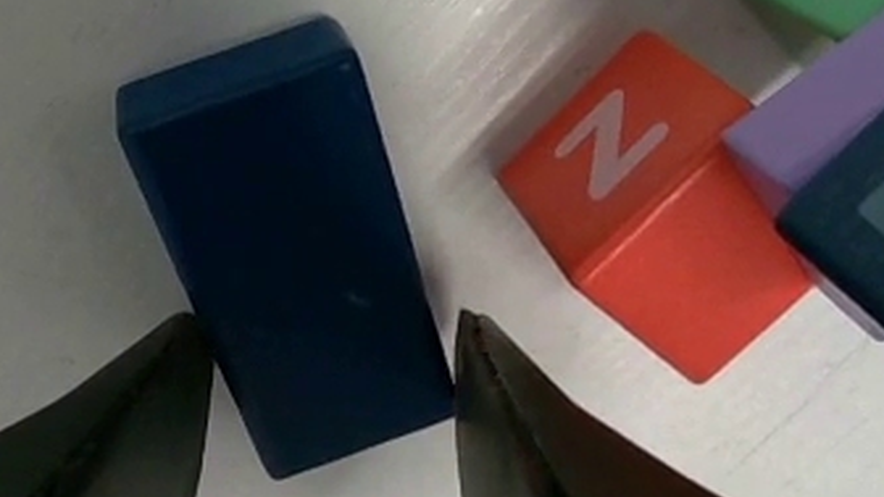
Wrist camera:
Operator: Swinging the camera right or left would put the blue brick located at (251, 140) farther from the centre of view. Which is it?
Robot: Right.
Operator: To help someone find the red-orange block located at (624, 185), should I tell them to look left of the blue brick located at (251, 140) in the image?
Robot: No.
Operator: If a printed copy of the photo were rotated by 180 degrees once, where would the red-orange block located at (624, 185) be, left or right?
Robot: Left.
